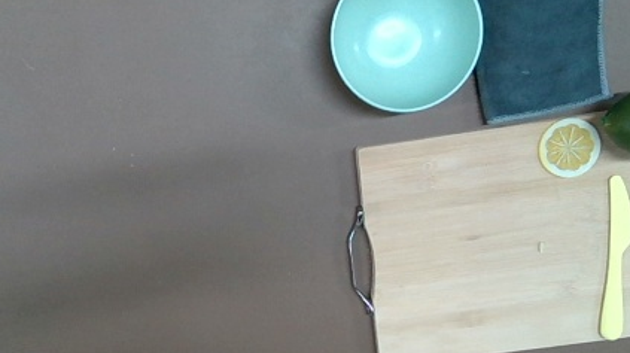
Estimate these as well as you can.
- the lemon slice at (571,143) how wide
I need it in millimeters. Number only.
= 59
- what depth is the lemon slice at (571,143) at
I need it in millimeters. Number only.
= 557
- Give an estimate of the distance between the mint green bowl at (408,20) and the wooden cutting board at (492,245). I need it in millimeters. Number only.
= 239
